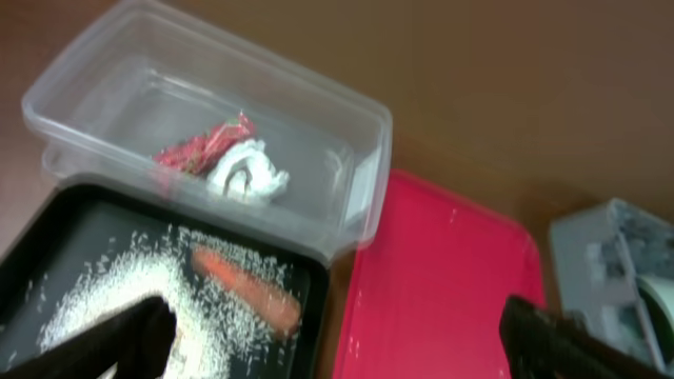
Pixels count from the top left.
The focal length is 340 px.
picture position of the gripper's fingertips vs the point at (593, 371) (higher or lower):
Higher
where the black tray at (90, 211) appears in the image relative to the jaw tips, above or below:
Above
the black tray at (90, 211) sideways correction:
Left by 24.7 centimetres
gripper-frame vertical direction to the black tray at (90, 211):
Down
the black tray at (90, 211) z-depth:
33.9 centimetres
